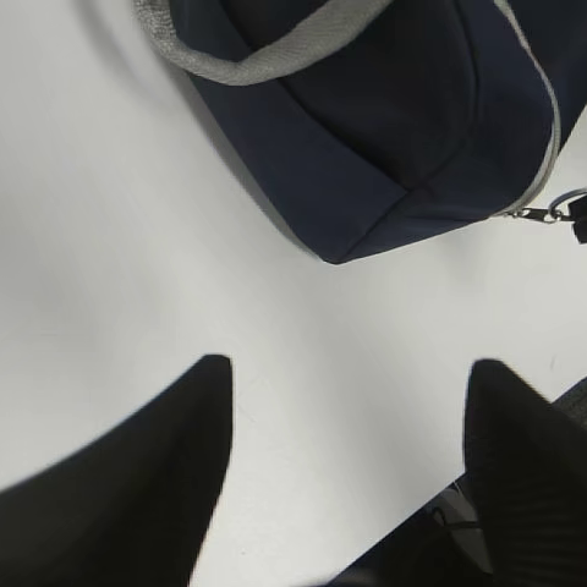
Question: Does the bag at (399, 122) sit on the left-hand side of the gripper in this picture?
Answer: no

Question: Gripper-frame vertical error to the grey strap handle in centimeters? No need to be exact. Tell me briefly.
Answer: Around 8 centimetres up, I think.

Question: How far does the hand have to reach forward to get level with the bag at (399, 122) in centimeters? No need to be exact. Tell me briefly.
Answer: Looks like 14 centimetres.

